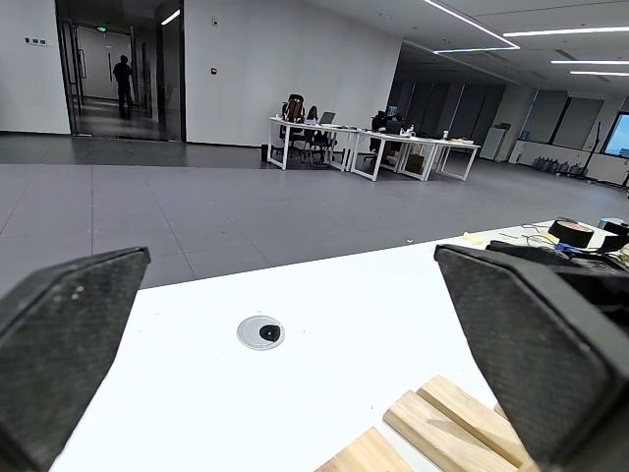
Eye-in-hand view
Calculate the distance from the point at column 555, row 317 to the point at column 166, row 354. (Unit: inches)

Around 13.8 inches

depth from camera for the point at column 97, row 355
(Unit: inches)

Around 2.7 inches

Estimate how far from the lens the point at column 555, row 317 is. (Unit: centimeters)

Around 5.6 centimeters

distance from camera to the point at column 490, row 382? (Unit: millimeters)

Around 74 millimeters

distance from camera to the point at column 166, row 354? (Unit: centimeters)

Around 32.3 centimeters

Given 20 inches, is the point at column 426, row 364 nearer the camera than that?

Yes

